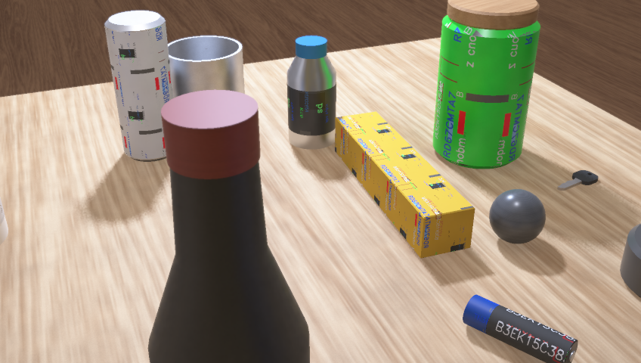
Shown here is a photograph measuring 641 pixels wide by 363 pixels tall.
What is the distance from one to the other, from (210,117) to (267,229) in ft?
1.221

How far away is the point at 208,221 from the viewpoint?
0.226 m

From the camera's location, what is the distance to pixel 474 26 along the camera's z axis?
0.610 metres

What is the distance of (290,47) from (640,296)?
308.8cm

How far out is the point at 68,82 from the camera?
3081 mm

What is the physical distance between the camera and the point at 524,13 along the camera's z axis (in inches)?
23.75

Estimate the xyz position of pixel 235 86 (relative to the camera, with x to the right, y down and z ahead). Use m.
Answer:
(-0.084, -0.094, 0.707)

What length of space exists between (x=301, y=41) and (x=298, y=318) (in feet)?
1.493

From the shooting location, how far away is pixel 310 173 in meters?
0.667

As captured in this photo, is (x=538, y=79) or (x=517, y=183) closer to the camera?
(x=517, y=183)

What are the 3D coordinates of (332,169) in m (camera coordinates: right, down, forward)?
(0.011, -0.012, 0.674)

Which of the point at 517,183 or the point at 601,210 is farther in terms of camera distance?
the point at 517,183

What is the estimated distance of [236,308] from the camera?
238 millimetres

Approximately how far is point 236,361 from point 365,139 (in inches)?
16.55

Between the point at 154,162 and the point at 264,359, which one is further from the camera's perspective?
the point at 154,162

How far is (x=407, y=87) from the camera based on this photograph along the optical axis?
852 mm

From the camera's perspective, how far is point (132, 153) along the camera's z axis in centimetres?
68.3

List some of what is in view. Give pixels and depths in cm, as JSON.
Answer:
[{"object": "bottle", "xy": [311, 95], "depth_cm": 68.2}, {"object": "key", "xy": [579, 179], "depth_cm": 64.8}]
